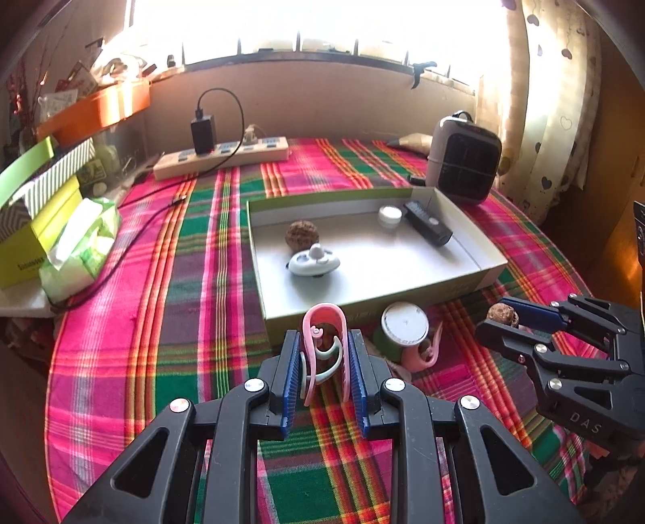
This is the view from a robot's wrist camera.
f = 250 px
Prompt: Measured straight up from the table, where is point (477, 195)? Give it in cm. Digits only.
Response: 2.7

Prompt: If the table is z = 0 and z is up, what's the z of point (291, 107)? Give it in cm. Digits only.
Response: 6.8

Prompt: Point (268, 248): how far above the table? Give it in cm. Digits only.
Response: 0.0

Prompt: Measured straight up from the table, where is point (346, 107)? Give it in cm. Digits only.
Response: 7.2

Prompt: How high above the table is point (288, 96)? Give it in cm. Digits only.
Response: 9.4

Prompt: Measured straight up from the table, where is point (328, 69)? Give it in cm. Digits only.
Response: 17.0

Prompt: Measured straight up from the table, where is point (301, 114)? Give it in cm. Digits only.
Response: 4.8

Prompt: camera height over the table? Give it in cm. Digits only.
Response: 16.8

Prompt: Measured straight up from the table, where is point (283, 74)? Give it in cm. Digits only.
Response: 15.4

